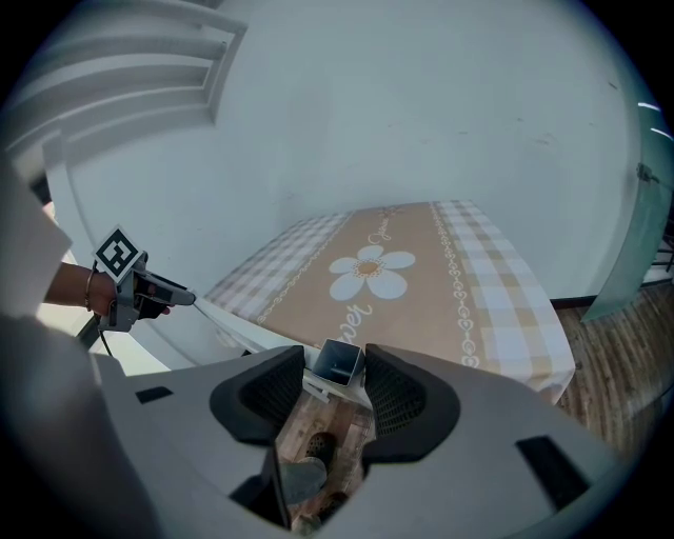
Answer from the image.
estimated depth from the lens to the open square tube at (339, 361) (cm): 10.1
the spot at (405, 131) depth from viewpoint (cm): 47.7
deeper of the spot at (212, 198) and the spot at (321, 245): spot at (212, 198)
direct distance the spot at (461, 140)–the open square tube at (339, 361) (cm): 79.0
